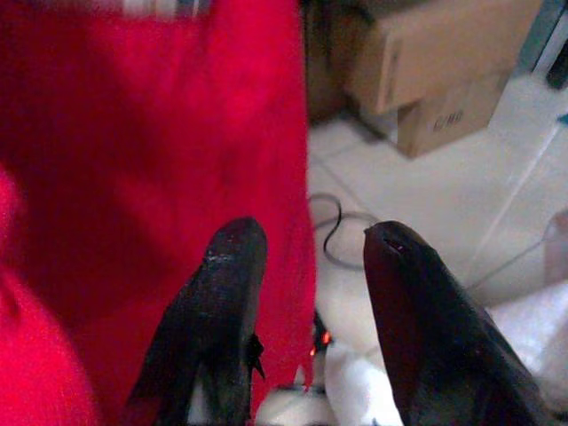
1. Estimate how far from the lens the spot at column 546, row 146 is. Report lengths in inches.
The estimated depth of the spot at column 546, row 146 from the camera is 40.9 in.
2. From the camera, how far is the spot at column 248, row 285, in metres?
The spot at column 248, row 285 appears at a camera distance of 0.070 m.
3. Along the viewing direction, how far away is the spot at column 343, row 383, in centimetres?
In this image, the depth of the spot at column 343, row 383 is roughly 66.5 cm.
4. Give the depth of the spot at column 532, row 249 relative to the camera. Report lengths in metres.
The range from the camera to the spot at column 532, row 249 is 0.851 m.
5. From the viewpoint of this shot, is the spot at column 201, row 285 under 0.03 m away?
No.
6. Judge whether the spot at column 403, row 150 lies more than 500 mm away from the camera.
Yes.
